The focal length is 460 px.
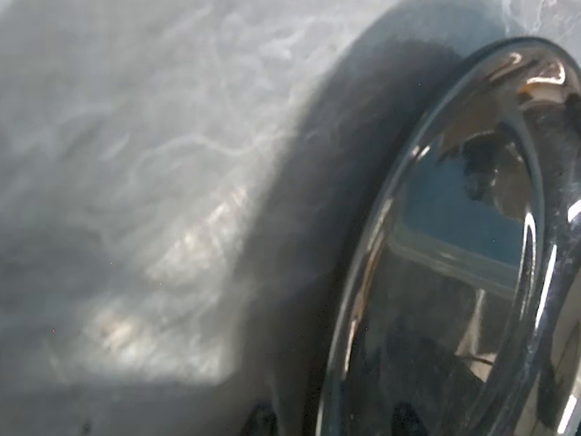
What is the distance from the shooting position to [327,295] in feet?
0.35

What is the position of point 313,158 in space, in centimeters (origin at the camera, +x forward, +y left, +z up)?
(9.5, -0.5, 1.2)

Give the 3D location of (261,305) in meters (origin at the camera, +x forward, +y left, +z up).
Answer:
(0.096, 0.005, -0.016)

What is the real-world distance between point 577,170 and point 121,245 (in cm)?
14.9

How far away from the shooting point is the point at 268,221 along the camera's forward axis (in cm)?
9.2

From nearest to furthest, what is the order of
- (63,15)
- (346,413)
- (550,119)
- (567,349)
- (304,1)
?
1. (63,15)
2. (304,1)
3. (346,413)
4. (550,119)
5. (567,349)

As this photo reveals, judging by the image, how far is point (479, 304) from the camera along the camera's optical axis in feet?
0.47

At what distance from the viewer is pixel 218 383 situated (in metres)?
0.09

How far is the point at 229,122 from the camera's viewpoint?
0.08m

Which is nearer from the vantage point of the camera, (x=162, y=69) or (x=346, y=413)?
(x=162, y=69)

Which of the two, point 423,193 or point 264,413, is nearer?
point 264,413

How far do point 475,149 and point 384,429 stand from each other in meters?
0.07

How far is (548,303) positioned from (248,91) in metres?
0.14

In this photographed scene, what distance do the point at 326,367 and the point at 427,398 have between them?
0.06m

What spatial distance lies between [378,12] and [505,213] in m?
0.08

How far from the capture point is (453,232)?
12.6 cm

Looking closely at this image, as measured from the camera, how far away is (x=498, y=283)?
14.8cm

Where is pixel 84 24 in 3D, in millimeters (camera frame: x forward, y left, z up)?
(65, 28, 26)

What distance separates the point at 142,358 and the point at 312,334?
0.126 ft

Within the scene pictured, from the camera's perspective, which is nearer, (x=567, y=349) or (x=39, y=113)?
(x=39, y=113)

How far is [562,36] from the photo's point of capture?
15.9 cm

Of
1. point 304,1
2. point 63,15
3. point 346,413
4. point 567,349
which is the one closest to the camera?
point 63,15

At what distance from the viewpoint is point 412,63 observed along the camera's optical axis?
4.28 inches
